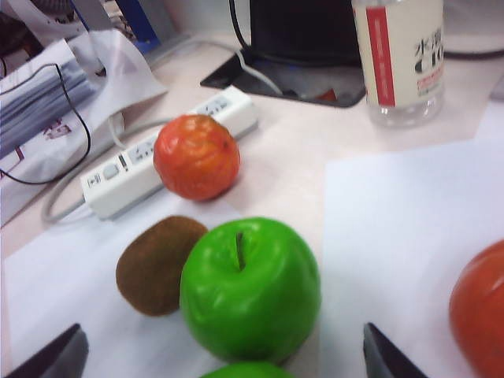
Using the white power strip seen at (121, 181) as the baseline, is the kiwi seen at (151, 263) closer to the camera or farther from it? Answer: closer
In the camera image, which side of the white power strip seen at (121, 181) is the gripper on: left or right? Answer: right
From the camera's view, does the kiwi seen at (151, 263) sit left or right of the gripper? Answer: left
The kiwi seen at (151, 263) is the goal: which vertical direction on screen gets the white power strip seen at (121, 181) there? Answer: down
